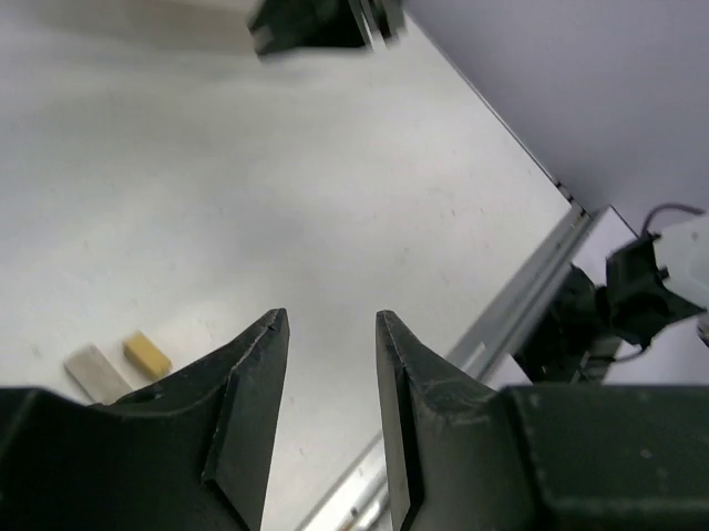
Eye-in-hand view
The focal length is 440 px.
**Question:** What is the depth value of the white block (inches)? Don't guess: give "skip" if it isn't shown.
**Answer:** ~11 inches.

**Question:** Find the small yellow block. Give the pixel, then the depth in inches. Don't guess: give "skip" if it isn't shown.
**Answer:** <147, 353>, 11 inches

